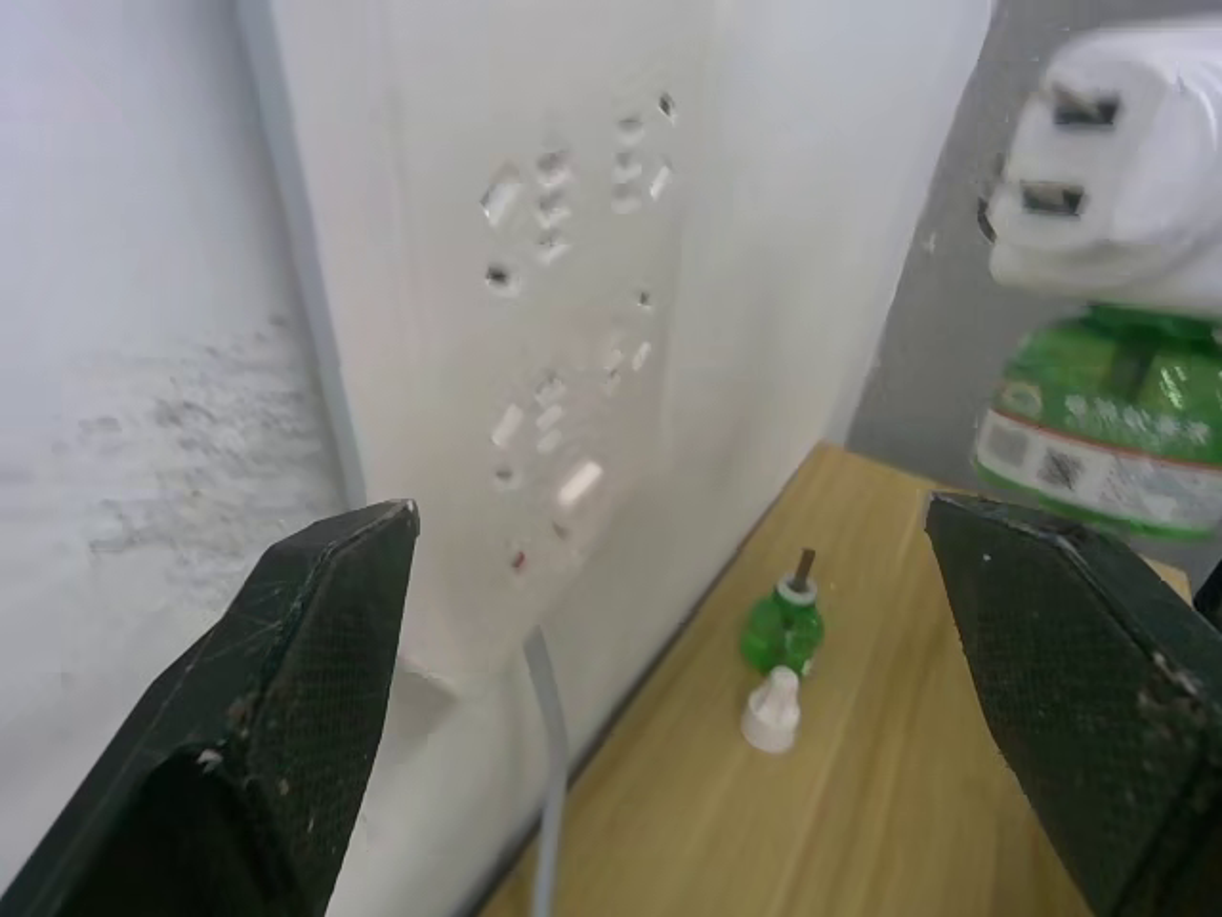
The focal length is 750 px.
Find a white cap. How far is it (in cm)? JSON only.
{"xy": [768, 709], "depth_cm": 36.5}
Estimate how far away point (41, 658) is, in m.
0.11
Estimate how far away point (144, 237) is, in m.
0.09
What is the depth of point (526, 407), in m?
0.15
